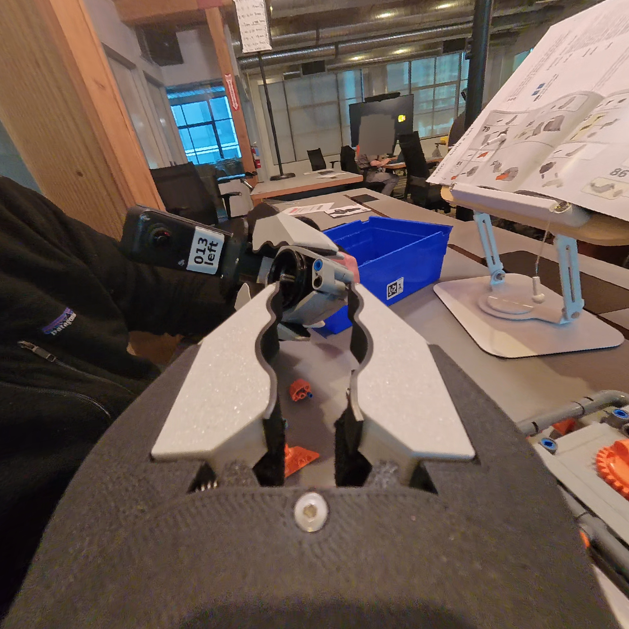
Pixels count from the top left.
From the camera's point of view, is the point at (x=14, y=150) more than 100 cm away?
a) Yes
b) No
a)
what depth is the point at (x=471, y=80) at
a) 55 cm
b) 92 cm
b)
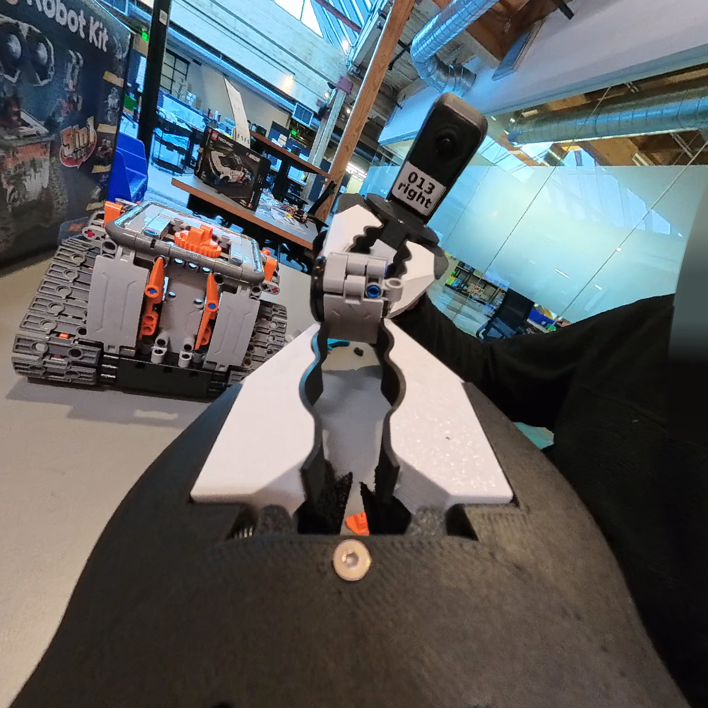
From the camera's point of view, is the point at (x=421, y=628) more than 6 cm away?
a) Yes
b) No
b)
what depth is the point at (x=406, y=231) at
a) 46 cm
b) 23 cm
b)
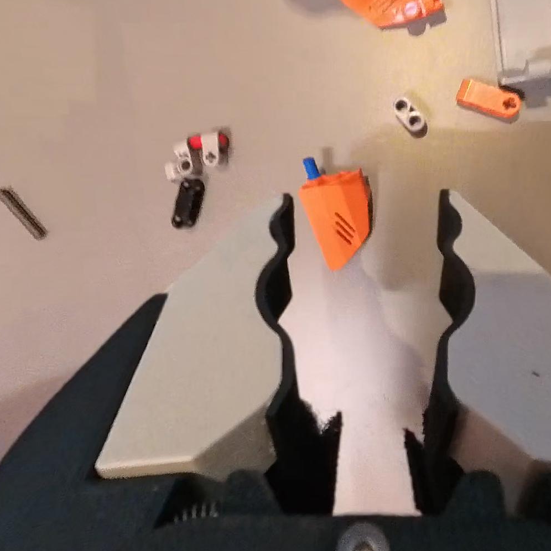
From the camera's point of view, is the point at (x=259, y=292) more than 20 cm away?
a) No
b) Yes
a)
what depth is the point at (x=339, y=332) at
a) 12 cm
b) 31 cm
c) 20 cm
c)
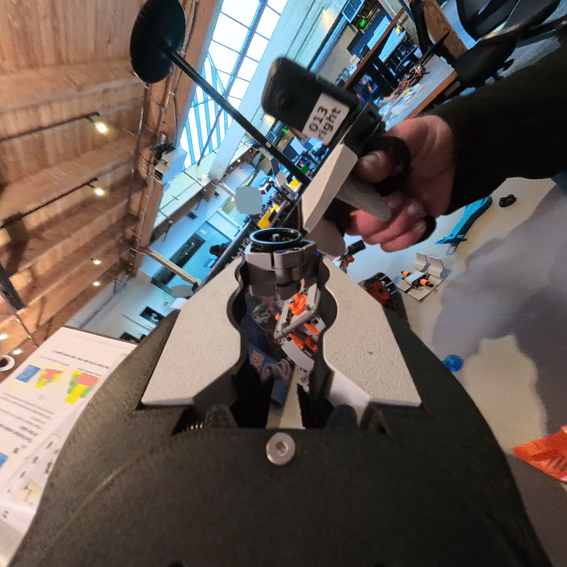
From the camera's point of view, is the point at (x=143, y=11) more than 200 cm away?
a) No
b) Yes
a)
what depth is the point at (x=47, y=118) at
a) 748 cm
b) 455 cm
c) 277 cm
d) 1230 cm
c)
